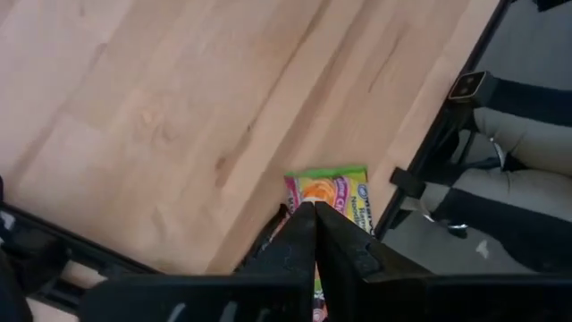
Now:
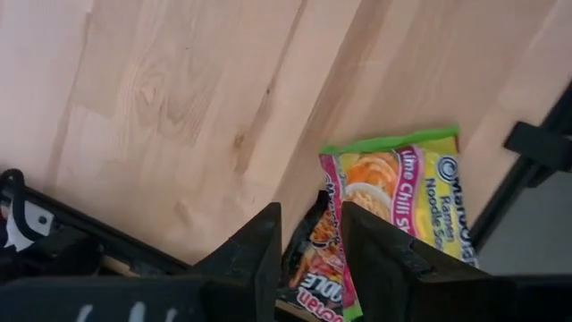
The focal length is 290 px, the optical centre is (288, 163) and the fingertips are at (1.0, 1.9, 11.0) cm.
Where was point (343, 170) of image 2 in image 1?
[301, 188]
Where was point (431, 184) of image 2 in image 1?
[354, 200]
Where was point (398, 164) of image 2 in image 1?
[335, 186]
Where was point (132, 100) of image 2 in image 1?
[131, 119]
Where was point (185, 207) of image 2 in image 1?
[161, 215]
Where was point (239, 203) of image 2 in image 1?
[213, 212]
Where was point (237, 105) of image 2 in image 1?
[223, 135]
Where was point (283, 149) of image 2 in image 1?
[255, 172]
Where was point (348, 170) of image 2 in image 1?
[304, 188]
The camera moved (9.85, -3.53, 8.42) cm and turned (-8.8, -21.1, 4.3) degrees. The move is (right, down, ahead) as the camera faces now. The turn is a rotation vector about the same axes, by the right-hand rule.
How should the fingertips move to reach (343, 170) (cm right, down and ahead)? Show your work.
In image 1: (301, 188)
Lens distortion: small
With the camera's turn undone = (301, 188) rotated by (8.8, 21.1, -4.3) degrees = (415, 138)
Disparity in x = 415 − 343 = 72 px
Pixels from centre = 415 − 288 = 127 px
Depth = (focal length × move right − pixels from centre × move ahead) ÷ disparity = (290 × 9.85 − 127 × 8.42) ÷ 72 = (2856.5 − 1069.34) ÷ 72 = 1787.16 ÷ 72 = 24.8 cm
Right of the camera = (x − centre x) × depth ÷ focal length = (343 − 288) × 24.8 ÷ 290 = 4.7 cm
Down from the camera = (y − centre y) × depth ÷ focal length = (170 − 163) × 24.8 ÷ 290 = 0.6 cm
Offset = (right, down, depth) − fingertips = (4.7, 0.6, 24.8) − (1.0, 1.9, 11.0) = (3.7, -1.3, 13.8) cm
Between the fingers? no
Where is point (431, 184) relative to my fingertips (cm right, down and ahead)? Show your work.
In image 1: (354, 200)
Lens distortion: small
With the camera's turn undone = (354, 200) rotated by (8.8, 21.1, -4.3) degrees = (484, 147)
Disparity in x = 484 − 431 = 53 px
Pixels from centre = 484 − 288 = 196 px
Depth = (focal length × move right − pixels from centre × move ahead) ÷ disparity = (290 × 9.85 − 196 × 8.42) ÷ 53 = (2856.5 − 1650.32) ÷ 53 = 1206.18 ÷ 53 = 22.8 cm
Right of the camera = (x − centre x) × depth ÷ focal length = (431 − 288) × 22.8 ÷ 290 = 11.2 cm
Down from the camera = (y − centre y) × depth ÷ focal length = (184 − 163) × 22.8 ÷ 290 = 1.7 cm
Offset = (right, down, depth) − fingertips = (11.2, 1.7, 22.8) − (1.0, 1.9, 11.0) = (10.2, -0.2, 11.8) cm
Between the fingers? no
